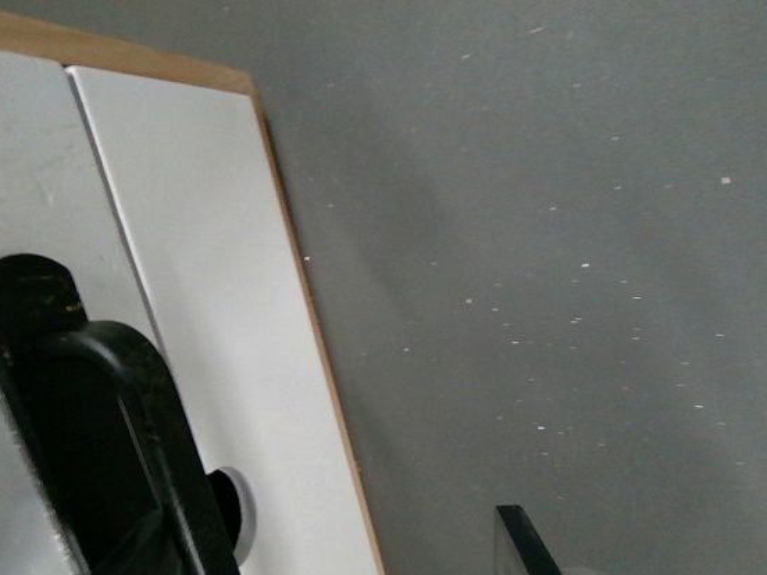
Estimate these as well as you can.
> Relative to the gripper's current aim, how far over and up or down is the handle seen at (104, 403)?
left 6.5 cm and up 4.5 cm
